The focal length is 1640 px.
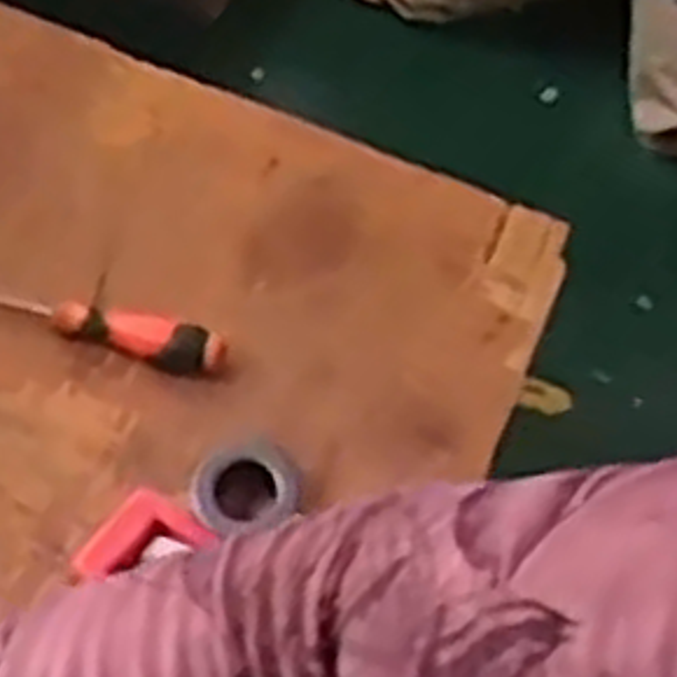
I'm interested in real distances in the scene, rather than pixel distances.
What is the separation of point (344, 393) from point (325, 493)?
0.062m

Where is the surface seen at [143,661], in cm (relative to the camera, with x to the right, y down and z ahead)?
(-4.7, 7.8, 40.1)

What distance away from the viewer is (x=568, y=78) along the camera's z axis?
176.2cm

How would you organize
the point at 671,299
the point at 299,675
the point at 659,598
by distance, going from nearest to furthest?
the point at 659,598 < the point at 299,675 < the point at 671,299

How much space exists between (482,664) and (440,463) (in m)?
0.620

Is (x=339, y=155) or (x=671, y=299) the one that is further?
(x=671, y=299)

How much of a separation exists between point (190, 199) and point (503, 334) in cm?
21.4

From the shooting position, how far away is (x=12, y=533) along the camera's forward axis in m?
0.928

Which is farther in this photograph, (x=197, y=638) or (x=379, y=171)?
(x=379, y=171)

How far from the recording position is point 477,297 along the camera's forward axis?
3.316ft

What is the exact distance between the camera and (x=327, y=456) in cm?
97.3

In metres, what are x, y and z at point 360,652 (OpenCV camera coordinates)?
(0.005, 0.071, 0.378)

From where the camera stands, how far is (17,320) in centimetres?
97.3

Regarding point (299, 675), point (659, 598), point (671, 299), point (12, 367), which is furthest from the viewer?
point (671, 299)

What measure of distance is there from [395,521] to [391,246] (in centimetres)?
60.2

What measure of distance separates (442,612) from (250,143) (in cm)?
69.7

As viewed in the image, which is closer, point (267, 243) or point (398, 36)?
point (267, 243)

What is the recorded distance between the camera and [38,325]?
97.3 cm

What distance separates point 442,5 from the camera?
176.9 centimetres

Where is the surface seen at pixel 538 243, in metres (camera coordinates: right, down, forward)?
(0.122, -0.058, 1.008)

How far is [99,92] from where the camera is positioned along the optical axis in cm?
104.8

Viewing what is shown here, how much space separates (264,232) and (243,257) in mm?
21

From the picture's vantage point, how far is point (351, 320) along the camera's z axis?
96.4 centimetres
